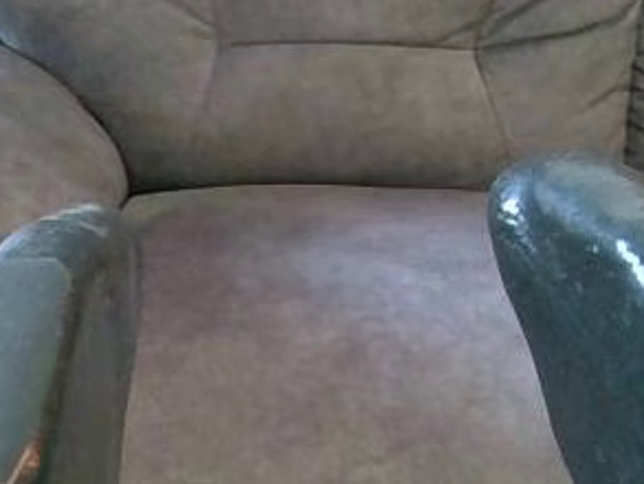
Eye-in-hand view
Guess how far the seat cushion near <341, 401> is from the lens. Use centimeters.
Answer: 45.1
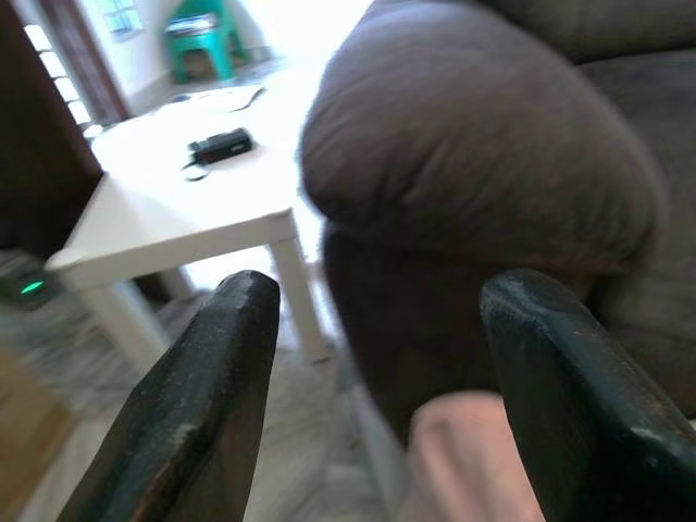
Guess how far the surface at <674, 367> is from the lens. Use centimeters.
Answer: 34.9
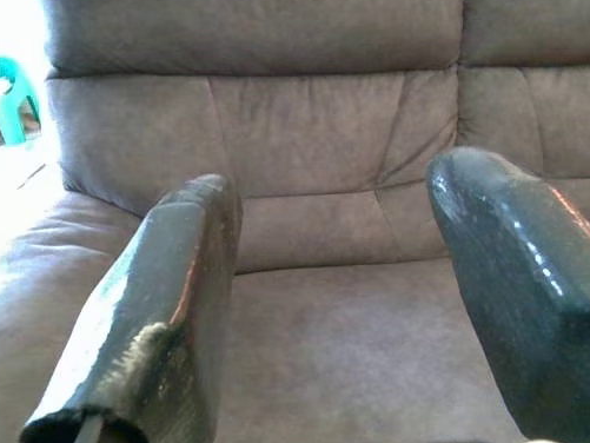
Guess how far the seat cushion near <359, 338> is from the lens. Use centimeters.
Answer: 60.3
